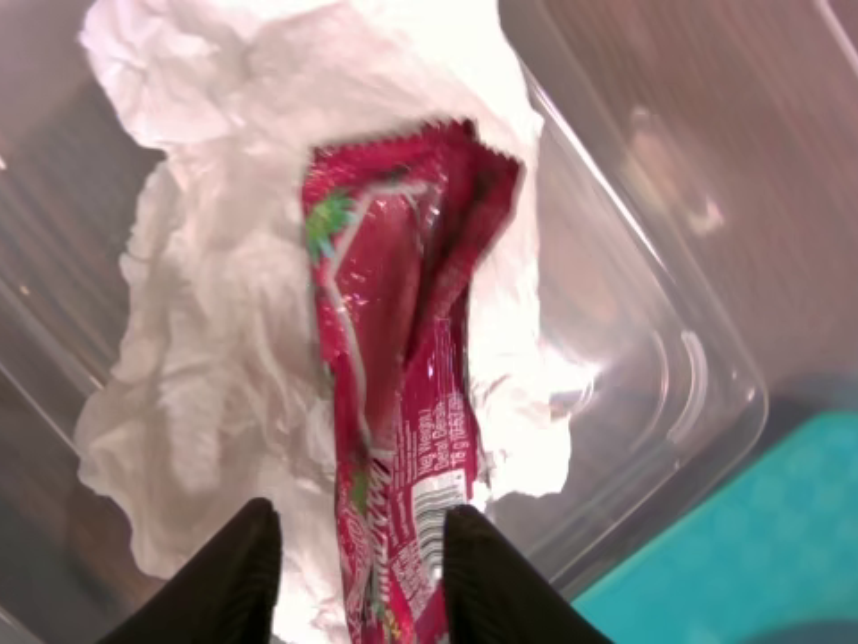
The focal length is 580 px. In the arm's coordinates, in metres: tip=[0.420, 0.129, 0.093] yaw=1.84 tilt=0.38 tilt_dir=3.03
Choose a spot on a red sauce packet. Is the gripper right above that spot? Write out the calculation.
Red sauce packet: pixel (408, 195)
Where the gripper would land: (336, 456)
Error right in the picture ≈ 0.015 m
Error up in the picture ≈ 0.058 m
Picture right, in the arm's axes = (cos(yaw), sin(yaw)) = (cos(1.84), sin(1.84)) = (-0.266, 0.964)
Picture up, in the arm's axes = (-sin(yaw), cos(yaw)) = (-0.964, -0.266)
Move = error right × picture right + error up × picture up = 0.015 × (-0.266, 0.964) + 0.058 × (-0.964, -0.266) = (-0.060, -0.001) m
New position = tip + move = (0.420, 0.129) + (-0.060, -0.001) = (0.360, 0.128) m
Length of the move = √((-0.060)² + (-0.001)²) = 0.060 m
Lined up (within 0.02 m)? 0.060 ≥ 0.02, so no
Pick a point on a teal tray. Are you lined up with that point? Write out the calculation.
Teal tray: pixel (801, 548)
Where the gripper would land: (336, 456)
Error right in the picture ≈ 0.184 m
Error up in the picture ≈ -0.063 m
Picture right, in the arm's axes = (cos(yaw), sin(yaw)) = (cos(1.84), sin(1.84)) = (-0.266, 0.964)
Picture up, in the arm's axes = (-sin(yaw), cos(yaw)) = (-0.964, -0.266)
Move = error right × picture right + error up × picture up = 0.184 × (-0.266, 0.964) + (-0.063) × (-0.964, -0.266) = (0.012, 0.194) m
New position = tip + move = (0.420, 0.129) + (0.012, 0.194) = (0.432, 0.323) m
Length of the move = √(0.012² + 0.194²) = 0.194 m
Lined up (within 0.02 m)? 0.194 ≥ 0.02, so no
